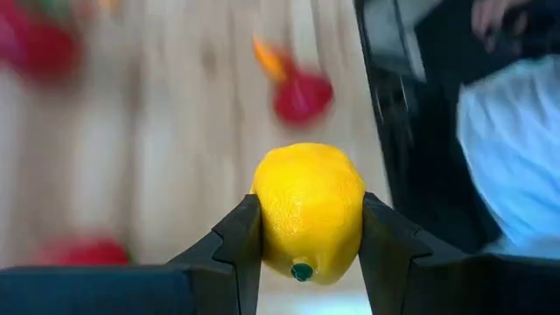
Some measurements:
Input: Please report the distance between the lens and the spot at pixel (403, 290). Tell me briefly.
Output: Somewhere near 0.064 meters.
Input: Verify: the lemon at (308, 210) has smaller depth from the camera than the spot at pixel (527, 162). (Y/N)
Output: Y
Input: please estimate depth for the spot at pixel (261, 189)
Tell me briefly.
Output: I'd estimate 0.100 meters.
